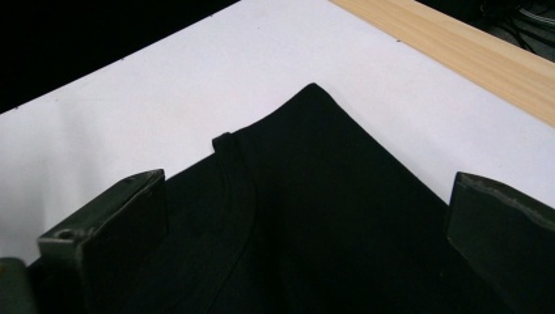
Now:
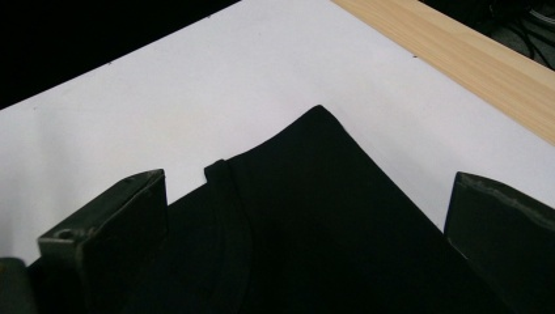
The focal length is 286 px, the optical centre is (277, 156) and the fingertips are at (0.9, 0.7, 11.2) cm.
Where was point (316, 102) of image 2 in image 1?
[311, 81]
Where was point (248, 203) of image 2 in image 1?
[251, 167]
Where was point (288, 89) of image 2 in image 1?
[285, 72]
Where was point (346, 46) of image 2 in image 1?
[336, 34]
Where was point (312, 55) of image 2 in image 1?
[306, 43]
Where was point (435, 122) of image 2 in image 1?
[417, 94]
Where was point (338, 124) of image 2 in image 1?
[330, 99]
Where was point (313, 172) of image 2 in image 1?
[309, 139]
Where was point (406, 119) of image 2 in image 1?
[392, 93]
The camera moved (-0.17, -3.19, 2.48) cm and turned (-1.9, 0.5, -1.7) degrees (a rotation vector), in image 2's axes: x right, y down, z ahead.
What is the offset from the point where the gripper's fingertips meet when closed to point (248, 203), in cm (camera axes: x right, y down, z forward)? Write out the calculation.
Same point in image 1: (251, 167)
Lens distortion: small
Corrected for the turn = (251, 167) rotated by (1.9, -0.5, 1.7) degrees = (248, 157)
Shift in y = 157 - 203 = -46 px
Pixels from centre = 157 - 156 = 1 px
Depth = (focal length · move down - pixels from centre · move ahead) / shift = (286 · (-3.19) - 1 · 2.48) / (-46) = (-912.34 - 2.48) / (-46) = -914.82 / (-46) = 19.9 cm
Right of the camera = (x - centre x) · depth / focal length = (248 - 277) · 19.9 / 286 = -2.0 cm
Down from the camera = (y - centre y) · depth / focal length = (203 - 156) · 19.9 / 286 = 3.3 cm
From the fingertips = (right, down, depth) - fingertips = (-2.0, 3.3, 19.9) - (0.9, 0.7, 11.2) = (-2.9, 2.6, 8.7) cm
Between the fingers? no
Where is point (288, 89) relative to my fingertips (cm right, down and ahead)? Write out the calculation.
Same point in image 1: (285, 72)
Lens distortion: small
Corrected for the turn = (285, 72) rotated by (1.9, -0.5, 1.7) degrees = (285, 62)
Shift in y = 62 - 89 = -27 px
Pixels from centre = 62 - 156 = -94 px
Depth = (focal length · move down - pixels from centre · move ahead) / shift = (286 · (-3.19) - (-94) · 2.48) / (-27) = (-912.34 - (-233.12)) / (-27) = -679.22 / (-27) = 25.2 cm
Right of the camera = (x - centre x) · depth / focal length = (288 - 277) · 25.2 / 286 = 1.0 cm
Down from the camera = (y - centre y) · depth / focal length = (89 - 156) · 25.2 / 286 = -5.9 cm
From the fingertips = (right, down, depth) - fingertips = (1.0, -5.9, 25.2) - (0.9, 0.7, 11.2) = (0.1, -6.6, 14.0) cm
Between the fingers? no
